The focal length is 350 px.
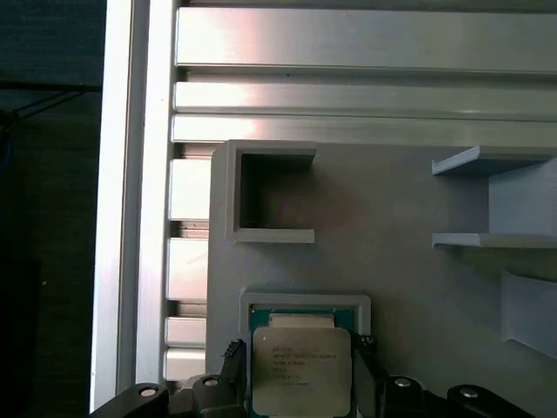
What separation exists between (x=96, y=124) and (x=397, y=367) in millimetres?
1110

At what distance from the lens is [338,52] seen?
0.176 metres

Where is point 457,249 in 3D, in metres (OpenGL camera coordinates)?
(0.087, -0.017, -0.165)

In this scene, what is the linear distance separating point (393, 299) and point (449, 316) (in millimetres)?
28

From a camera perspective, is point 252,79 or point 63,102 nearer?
point 252,79

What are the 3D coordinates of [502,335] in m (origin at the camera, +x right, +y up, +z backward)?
(0.108, -0.058, -0.163)

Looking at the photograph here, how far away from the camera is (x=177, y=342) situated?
0.173m

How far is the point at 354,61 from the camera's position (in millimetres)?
175

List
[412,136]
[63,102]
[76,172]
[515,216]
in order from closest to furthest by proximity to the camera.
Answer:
[515,216] → [412,136] → [63,102] → [76,172]

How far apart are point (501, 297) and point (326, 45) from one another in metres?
0.151

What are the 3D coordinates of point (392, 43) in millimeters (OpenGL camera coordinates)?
(59, 87, -175)

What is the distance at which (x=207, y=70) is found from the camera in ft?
0.590

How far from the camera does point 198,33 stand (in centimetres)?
17.8

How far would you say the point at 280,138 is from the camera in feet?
0.575

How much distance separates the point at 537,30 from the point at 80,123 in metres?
1.139

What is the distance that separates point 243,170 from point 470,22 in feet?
0.471

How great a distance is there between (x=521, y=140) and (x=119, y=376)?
0.235 metres

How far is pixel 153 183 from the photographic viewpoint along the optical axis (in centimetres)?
17.5

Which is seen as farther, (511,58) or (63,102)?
(63,102)

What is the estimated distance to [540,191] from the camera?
0.437 ft

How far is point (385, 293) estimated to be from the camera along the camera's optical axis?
165 millimetres

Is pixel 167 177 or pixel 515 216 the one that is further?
pixel 167 177

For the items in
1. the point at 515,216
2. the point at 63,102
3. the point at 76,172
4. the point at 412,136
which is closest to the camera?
the point at 515,216
